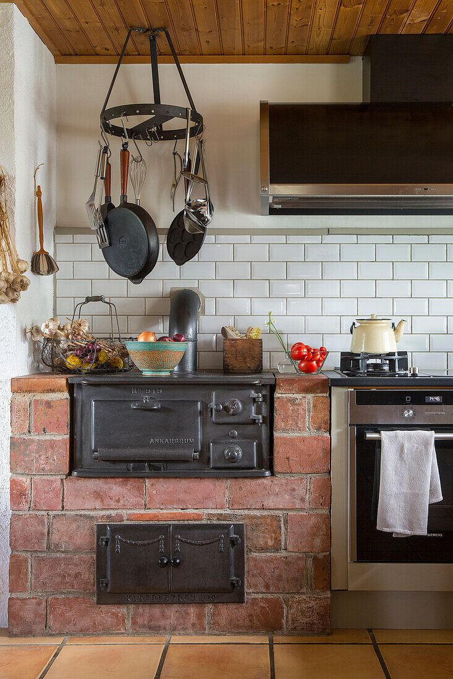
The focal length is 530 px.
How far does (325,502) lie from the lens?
2105mm

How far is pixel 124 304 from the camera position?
2.69 meters

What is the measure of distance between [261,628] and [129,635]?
53 centimetres

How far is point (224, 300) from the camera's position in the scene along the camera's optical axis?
2.70 m

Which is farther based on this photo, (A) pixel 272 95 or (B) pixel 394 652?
(A) pixel 272 95

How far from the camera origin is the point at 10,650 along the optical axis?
2014mm

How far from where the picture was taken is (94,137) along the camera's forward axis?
8.89ft

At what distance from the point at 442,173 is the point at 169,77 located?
4.73 feet

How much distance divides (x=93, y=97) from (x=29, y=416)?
1.67m

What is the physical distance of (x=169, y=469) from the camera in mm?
2105

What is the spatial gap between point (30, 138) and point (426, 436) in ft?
7.01

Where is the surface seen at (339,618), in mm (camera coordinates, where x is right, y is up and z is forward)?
(465, -1149, 2158)

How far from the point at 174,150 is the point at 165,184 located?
0.57 feet

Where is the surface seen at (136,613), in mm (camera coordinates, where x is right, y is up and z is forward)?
(-358, -1096, 2096)

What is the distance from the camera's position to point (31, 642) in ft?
6.77

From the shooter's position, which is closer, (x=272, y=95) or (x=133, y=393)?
(x=133, y=393)

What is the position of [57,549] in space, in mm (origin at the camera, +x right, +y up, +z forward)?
(-677, -839, 2102)

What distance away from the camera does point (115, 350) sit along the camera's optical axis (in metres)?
2.30

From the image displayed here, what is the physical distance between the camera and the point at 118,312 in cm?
269

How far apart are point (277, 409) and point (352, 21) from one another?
177cm

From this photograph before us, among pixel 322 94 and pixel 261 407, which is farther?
pixel 322 94
